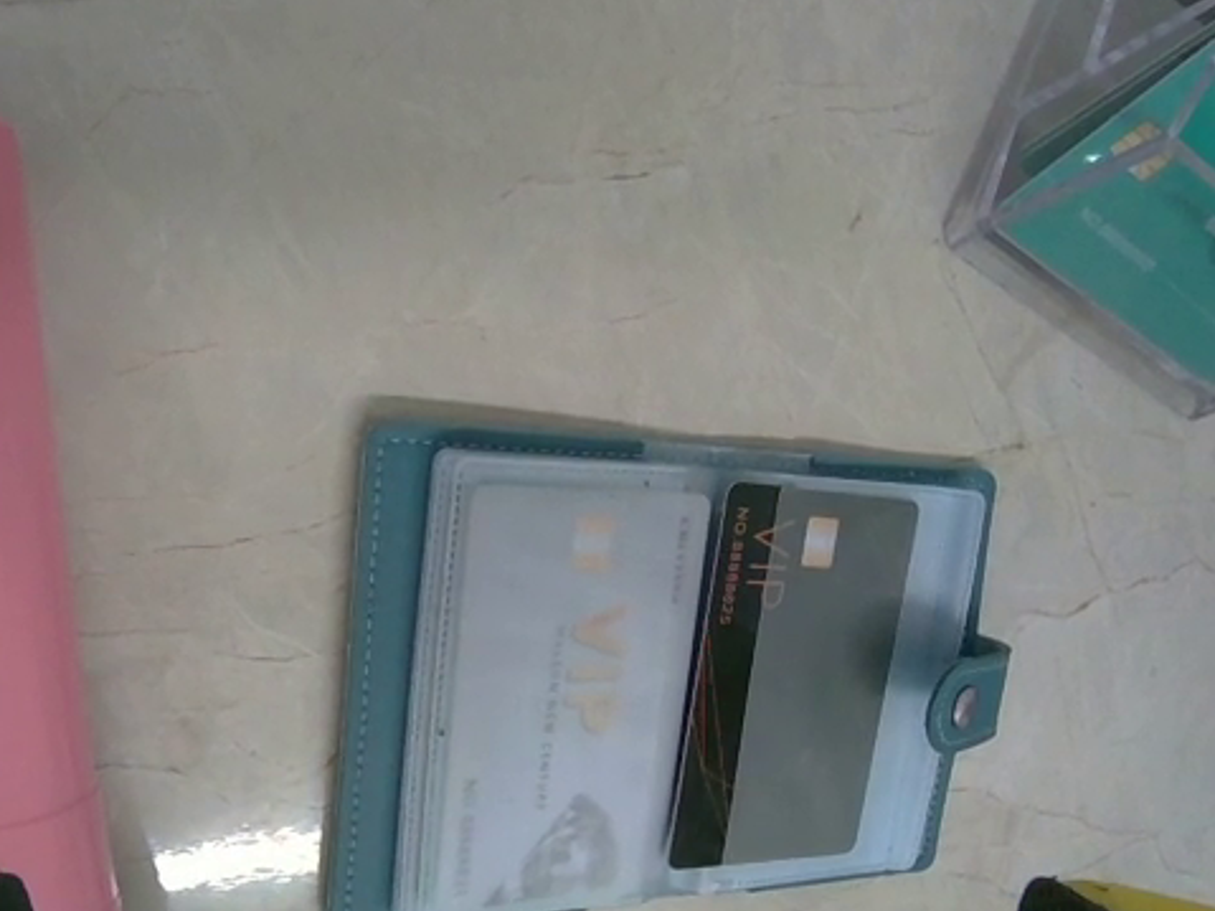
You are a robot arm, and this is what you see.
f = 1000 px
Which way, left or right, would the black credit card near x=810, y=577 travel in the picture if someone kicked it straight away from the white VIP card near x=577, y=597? right
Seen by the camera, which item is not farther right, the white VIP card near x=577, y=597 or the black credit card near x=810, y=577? the white VIP card
